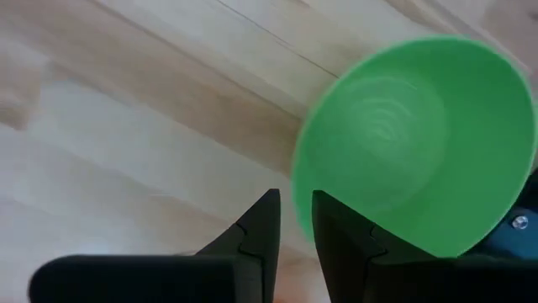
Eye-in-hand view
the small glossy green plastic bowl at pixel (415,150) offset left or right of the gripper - 80 mm to the right
